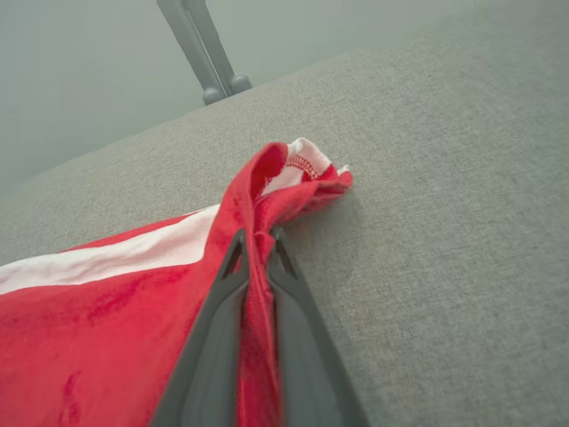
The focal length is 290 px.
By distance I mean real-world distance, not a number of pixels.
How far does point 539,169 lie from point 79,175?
0.364m

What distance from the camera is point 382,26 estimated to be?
1.778 ft

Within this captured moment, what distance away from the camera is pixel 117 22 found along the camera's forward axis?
1.457 ft

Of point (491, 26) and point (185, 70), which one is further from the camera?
point (185, 70)

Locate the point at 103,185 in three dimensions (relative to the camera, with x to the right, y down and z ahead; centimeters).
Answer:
(-16.9, -2.6, 25.3)

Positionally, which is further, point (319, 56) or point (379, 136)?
point (319, 56)

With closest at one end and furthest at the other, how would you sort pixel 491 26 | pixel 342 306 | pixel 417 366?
1. pixel 417 366
2. pixel 342 306
3. pixel 491 26

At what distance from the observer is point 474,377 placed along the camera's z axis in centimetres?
11.7

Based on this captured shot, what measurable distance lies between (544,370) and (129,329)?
0.578 ft

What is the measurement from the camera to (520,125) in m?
0.180

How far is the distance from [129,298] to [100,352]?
0.097 feet

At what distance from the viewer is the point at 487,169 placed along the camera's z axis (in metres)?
0.168

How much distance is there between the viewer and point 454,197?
163 mm

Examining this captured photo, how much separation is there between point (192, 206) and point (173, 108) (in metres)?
0.455

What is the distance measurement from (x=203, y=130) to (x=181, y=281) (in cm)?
16.7

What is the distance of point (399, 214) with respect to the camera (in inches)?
6.49

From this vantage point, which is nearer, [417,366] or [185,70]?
[417,366]

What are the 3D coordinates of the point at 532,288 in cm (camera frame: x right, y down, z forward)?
(10.1, 3.1, 12.9)

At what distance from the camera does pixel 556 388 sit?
10.8cm

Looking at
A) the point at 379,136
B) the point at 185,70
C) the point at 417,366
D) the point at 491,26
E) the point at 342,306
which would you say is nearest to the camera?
the point at 417,366

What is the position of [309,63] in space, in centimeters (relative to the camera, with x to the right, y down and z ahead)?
(4.7, -28.6, 56.3)

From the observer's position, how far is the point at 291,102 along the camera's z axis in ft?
0.836

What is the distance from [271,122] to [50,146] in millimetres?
610
